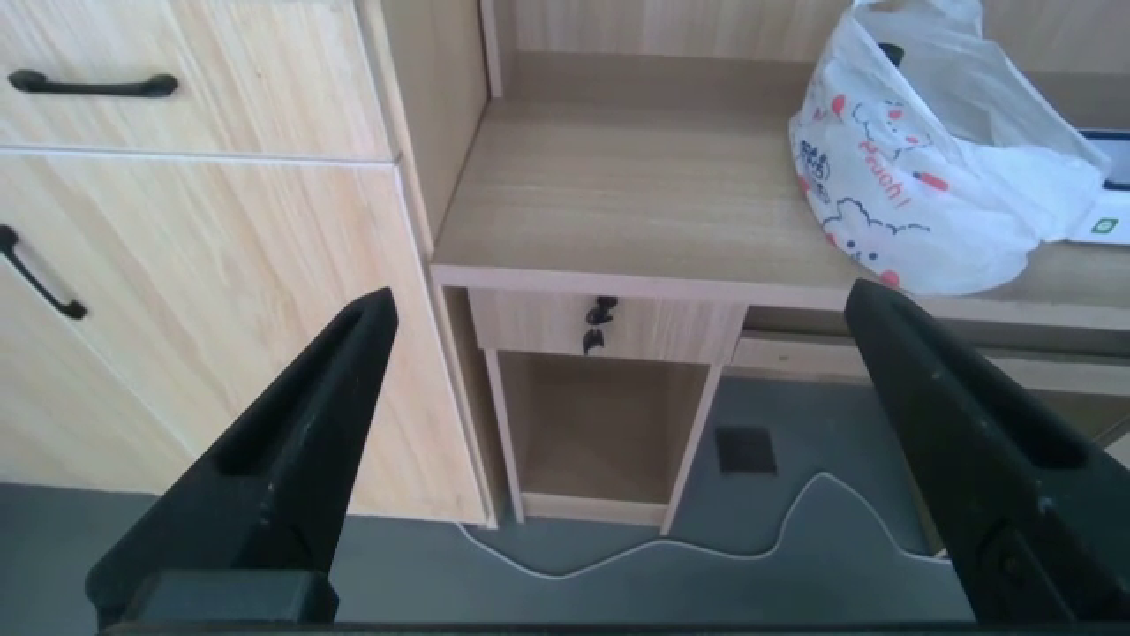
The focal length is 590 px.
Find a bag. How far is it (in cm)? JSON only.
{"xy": [950, 175], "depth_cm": 47.3}
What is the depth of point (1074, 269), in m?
0.552
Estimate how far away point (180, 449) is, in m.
0.856
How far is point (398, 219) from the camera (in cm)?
50.2
